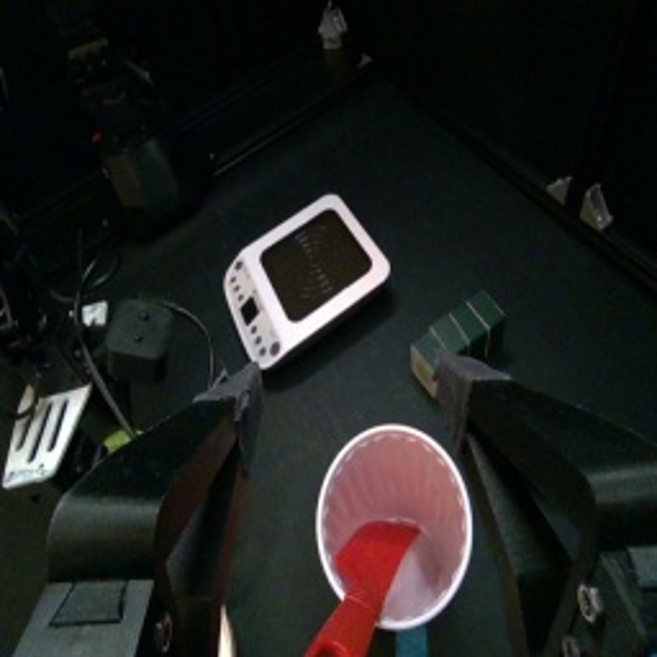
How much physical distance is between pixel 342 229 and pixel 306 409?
18.3 centimetres

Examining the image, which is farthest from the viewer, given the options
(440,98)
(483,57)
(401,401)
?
(440,98)

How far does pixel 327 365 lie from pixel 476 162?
32.5cm

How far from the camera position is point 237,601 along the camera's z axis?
1.174 feet

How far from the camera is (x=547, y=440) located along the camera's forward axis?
3.34 inches

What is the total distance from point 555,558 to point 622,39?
423 millimetres

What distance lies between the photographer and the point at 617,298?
0.43m

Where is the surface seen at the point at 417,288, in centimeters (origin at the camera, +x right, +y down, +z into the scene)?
(10.5, -3.5, 49.1)

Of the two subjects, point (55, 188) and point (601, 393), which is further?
point (55, 188)

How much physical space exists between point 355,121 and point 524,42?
0.957ft

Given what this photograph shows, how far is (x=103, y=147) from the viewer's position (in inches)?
22.87

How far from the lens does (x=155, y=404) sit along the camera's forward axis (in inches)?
18.98

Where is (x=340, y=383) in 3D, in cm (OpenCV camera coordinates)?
(1.0, 4.7, 44.7)

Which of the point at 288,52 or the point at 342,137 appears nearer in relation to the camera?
the point at 342,137

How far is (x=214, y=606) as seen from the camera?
99mm

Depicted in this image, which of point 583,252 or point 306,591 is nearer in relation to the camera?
point 306,591

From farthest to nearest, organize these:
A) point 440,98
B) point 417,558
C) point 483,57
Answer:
point 440,98, point 483,57, point 417,558

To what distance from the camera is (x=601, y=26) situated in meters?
0.39

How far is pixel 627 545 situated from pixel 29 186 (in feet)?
2.90

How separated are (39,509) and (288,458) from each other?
0.28 m

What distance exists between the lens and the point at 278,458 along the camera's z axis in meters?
0.42

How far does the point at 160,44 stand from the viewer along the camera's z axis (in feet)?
2.33

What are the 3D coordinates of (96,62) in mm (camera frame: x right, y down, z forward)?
(-303, -256, 515)
